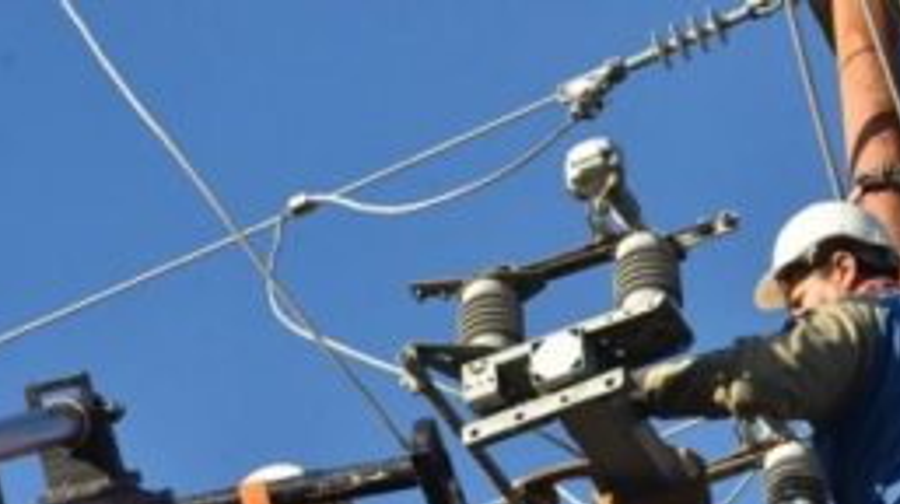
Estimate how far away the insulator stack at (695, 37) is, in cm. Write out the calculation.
Edges: (657, 60), (728, 29)
Actual span ≈ 21.8 cm
Span in pixels = sqrt((728 - 657)^2 + (60 - 29)^2) = 77 px
Focal length ≈ 3350 px
Distance from the camera = focal length * actual span / span in pixels = 3350 * 21.8 / 77 = 948.4 cm
